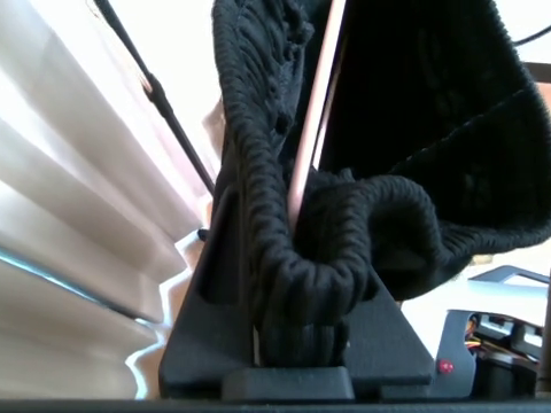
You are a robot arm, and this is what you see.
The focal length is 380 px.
What is the distance between the camera and the spot at (490, 313) (cm)? Roughly is fine.
Answer:
96
At what distance from the camera does the spot at (155, 202) appear (cm)? Roughly is fine.
Answer:
117
How far into the scene is the spot at (528, 378), counting from the camera (cm)? Roughly is fine.
Answer:
88
If you measured straight from the spot at (528, 378) to the spot at (150, 150) with a ruler, what would you get (cm)? Roughly is fine.
Answer:
107
What is the depth value of the spot at (150, 150) (cm)? Roughly is fine.
Answer:
101
Work out whether the spot at (79, 107) or the spot at (150, 280) is the more distant one.
Answer:
spot at (150, 280)
How far does the camera sit from the spot at (533, 367) (cm)? Roughly is fine.
Answer:
87
